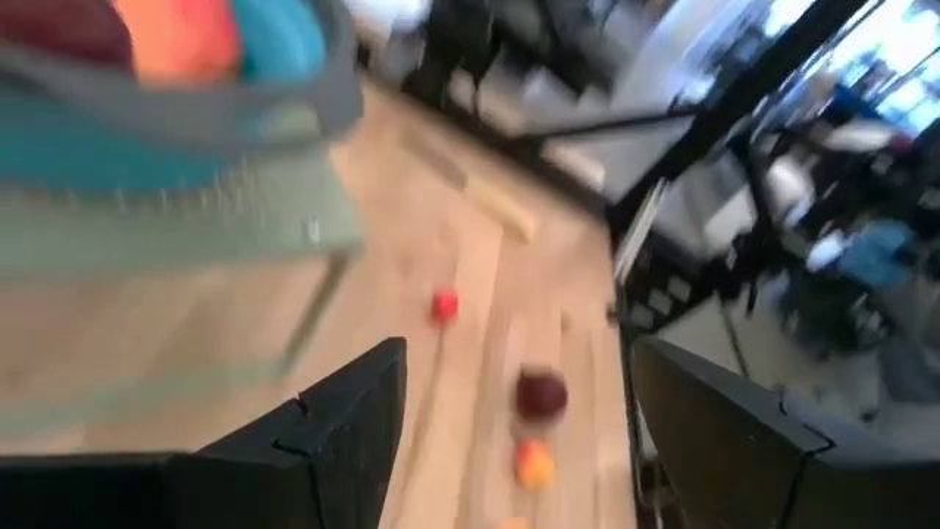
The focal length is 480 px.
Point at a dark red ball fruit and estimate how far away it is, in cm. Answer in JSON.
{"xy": [539, 388], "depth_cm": 42.8}
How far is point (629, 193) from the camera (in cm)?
74.9
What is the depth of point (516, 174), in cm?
72.7
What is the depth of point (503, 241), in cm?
59.9
